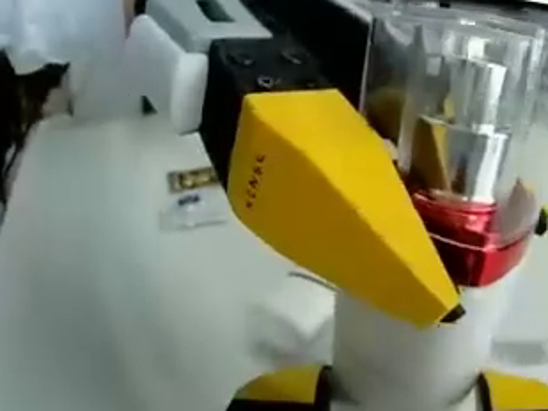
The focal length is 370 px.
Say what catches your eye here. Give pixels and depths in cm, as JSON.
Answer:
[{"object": "bottle", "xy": [428, 341], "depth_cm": 7.7}]

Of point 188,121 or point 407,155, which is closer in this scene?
point 407,155

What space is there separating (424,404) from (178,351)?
152 mm

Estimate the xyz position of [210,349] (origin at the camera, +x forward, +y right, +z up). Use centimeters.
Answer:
(20.1, -4.0, -7.9)

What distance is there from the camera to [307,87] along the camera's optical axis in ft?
0.239

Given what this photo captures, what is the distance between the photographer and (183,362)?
192mm

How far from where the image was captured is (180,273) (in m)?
0.263

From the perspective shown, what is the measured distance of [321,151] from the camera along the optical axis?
0.062 metres

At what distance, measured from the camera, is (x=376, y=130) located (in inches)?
2.85

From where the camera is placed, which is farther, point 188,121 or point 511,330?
point 511,330

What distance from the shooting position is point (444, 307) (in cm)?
5.6

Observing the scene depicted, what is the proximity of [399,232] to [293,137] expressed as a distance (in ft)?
0.079

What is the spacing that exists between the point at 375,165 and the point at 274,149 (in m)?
0.019

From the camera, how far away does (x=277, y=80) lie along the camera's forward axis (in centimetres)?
7.2

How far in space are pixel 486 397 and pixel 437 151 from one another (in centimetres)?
6.7

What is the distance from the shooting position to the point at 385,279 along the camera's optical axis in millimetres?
60

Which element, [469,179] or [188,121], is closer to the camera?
[469,179]

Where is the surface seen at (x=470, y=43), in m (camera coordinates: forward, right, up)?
(0.052, 0.031, 0.028)
